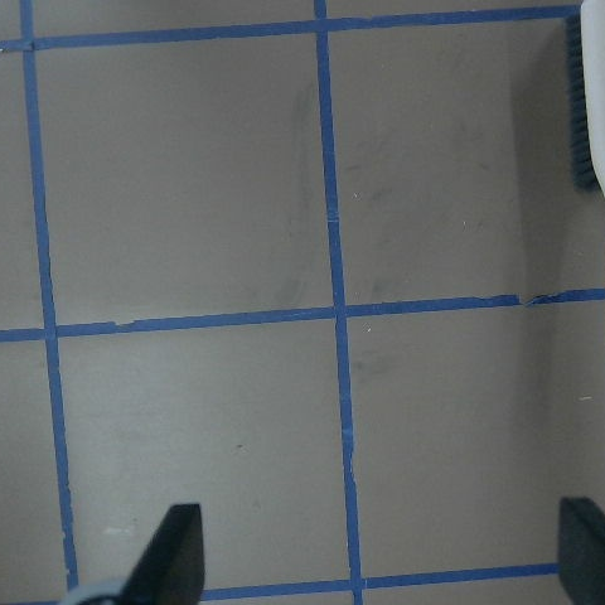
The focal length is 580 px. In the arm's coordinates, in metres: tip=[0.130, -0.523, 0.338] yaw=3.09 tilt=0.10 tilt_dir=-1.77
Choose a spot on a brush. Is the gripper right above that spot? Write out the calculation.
Brush: at (601, 51)
Going straight down, the gripper lands at: (344, 373)
Offset right in the image ≈ 0.196 m
Offset up in the image ≈ 0.247 m
Image right, in the arm's axes = (cos(yaw), sin(yaw)) = (cos(3.09), sin(3.09)) = (-0.999, 0.052)
Image up, in the arm's axes = (-sin(yaw), cos(yaw)) = (-0.052, -0.999)
Move = offset right × image right + offset up × image up = 0.196 × (-0.999, 0.052) + 0.247 × (-0.052, -0.999) = (-0.209, -0.237) m
Target = tip + move = (0.130, -0.523) + (-0.209, -0.237) = (-0.079, -0.760) m
Distance to move = √((-0.209)² + (-0.237)²) = 0.316 m
Lined up (within 0.02 m)? 0.316 ≥ 0.02, so no
